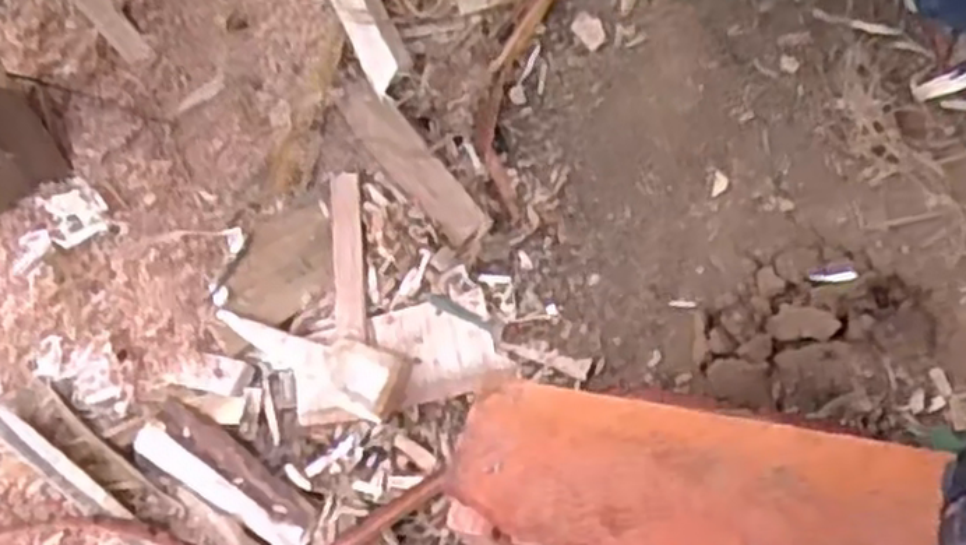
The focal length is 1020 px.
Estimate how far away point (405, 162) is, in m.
0.84
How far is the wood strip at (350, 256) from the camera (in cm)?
83.1
